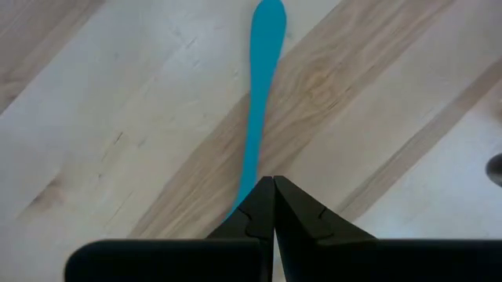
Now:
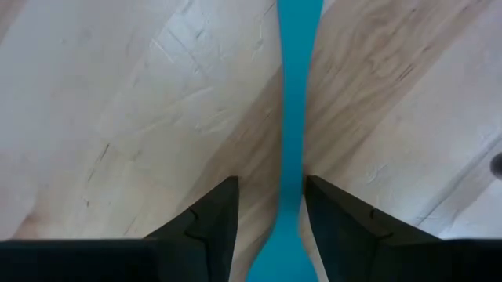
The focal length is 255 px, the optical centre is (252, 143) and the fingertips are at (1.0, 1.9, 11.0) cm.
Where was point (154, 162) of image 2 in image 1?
[153, 148]
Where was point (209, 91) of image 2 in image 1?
[198, 102]
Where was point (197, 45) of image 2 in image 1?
[193, 71]
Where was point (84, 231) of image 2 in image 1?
[93, 196]
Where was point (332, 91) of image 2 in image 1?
[283, 111]
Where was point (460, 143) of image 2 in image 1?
[371, 155]
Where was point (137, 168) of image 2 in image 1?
[141, 151]
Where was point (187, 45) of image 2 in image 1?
[186, 69]
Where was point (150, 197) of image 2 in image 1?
[146, 174]
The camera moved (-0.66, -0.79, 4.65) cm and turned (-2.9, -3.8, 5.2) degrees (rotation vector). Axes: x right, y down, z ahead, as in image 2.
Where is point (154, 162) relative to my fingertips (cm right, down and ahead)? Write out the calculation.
Same point in image 1: (153, 148)
Lens distortion: small
Without the rotation = (153, 148) rotated by (2.9, 3.8, -5.2) degrees = (172, 143)
Shift in y = 143 - 162 = -19 px
Pixels from centre = 143 - 143 = 0 px
Depth = (focal length * move down - pixels from centre * move ahead) / shift = (255 * (-0.79) - 0 * 4.65) / (-19) = (-201.45 - 0) / (-19) = -201.45 / (-19) = 10.6 cm
Right of the camera = (x - centre x) * depth / focal length = (154 - 252) * 10.6 / 255 = -4.1 cm
Down from the camera = (y - centre y) * depth / focal length = (162 - 143) * 10.6 / 255 = 0.8 cm
Offset = (right, down, depth) - fingertips = (-4.1, 0.8, 10.6) - (1.0, 1.9, 11.0) = (-5.1, -1.1, -0.4) cm
Between the fingers? no
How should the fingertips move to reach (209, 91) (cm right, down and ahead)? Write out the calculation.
Same point in image 1: (198, 102)
Lens distortion: small
Without the rotation = (198, 102) rotated by (2.9, 3.8, -5.2) degrees = (211, 94)
Shift in y = 94 - 91 = 3 px, too small to triangulate
Depth by eye ≈ 10.5 cm
Right of the camera = (x - centre x) * depth / focal length = (209 - 252) * 10.5 / 255 = -1.8 cm
Down from the camera = (y - centre y) * depth / focal length = (91 - 143) * 10.5 / 255 = -2.1 cm
Offset = (right, down, depth) - fingertips = (-1.8, -2.1, 10.5) - (1.0, 1.9, 11.0) = (-2.8, -4.0, -0.5) cm
Between the fingers? no
